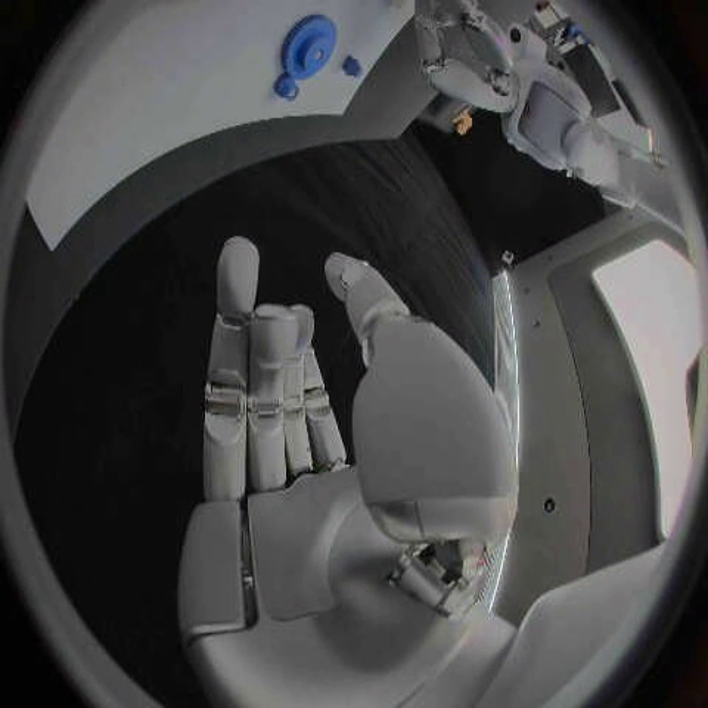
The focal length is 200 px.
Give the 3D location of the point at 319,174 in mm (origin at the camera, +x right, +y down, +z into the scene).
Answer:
(-137, -672, 786)

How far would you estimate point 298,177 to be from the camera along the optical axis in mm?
717

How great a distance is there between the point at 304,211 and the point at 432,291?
885 mm

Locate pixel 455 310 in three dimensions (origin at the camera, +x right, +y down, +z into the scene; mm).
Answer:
(805, -259, 1364)

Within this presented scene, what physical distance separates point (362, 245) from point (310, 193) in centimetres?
30.1

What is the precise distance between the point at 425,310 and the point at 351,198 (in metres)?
0.646

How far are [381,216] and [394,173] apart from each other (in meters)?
0.501

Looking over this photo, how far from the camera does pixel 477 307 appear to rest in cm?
171.2

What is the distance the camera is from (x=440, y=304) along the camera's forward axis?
48.41 inches

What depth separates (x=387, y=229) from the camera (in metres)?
1.013

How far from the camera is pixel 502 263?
2.184 metres

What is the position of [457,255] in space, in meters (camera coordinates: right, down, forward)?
(1.026, -0.732, 1.616)

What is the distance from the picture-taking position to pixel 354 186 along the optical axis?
3.009 ft

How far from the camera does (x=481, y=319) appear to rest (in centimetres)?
175.3

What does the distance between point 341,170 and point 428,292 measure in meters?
0.767

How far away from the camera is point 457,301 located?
1425 mm

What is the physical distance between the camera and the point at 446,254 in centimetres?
144.2

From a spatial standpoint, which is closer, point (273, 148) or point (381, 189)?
point (273, 148)

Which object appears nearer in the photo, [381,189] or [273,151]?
[273,151]

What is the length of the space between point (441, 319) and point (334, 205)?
0.867m
